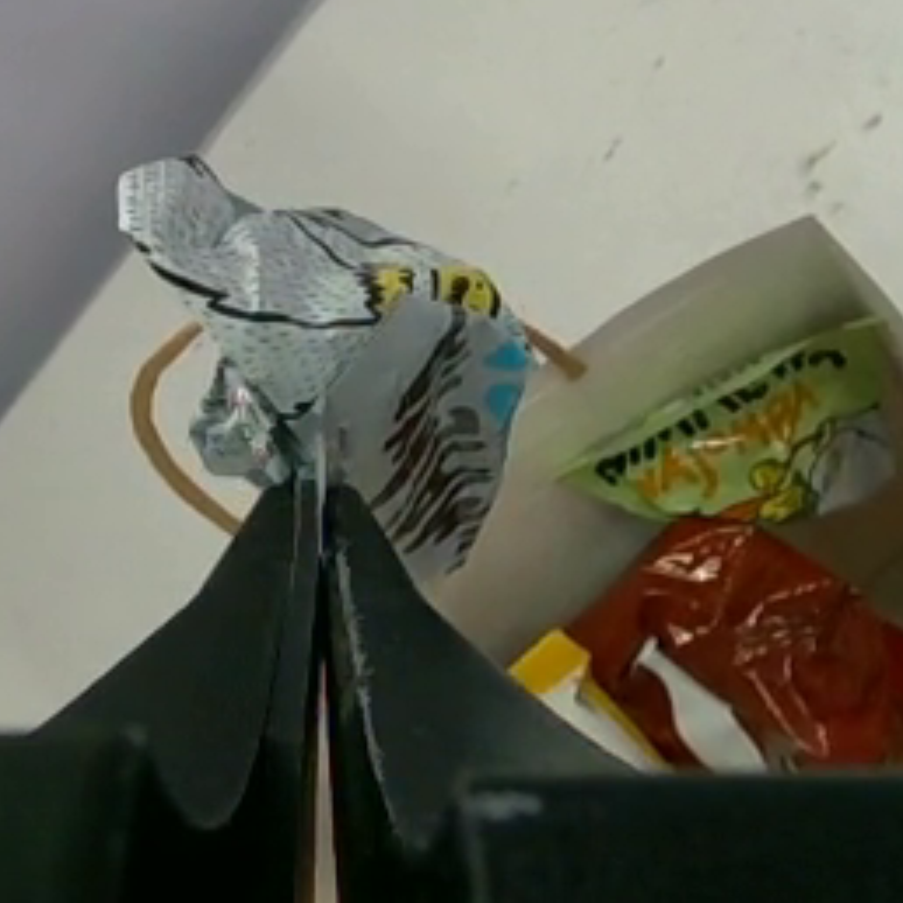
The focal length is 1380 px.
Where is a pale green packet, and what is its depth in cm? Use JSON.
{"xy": [740, 432], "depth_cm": 35.0}
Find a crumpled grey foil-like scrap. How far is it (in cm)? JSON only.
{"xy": [355, 341], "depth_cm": 15.1}
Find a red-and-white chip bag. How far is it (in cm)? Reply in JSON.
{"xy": [775, 635], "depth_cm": 32.9}
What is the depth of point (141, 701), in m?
0.086
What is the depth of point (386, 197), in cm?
70.7
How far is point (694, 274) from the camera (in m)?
0.319
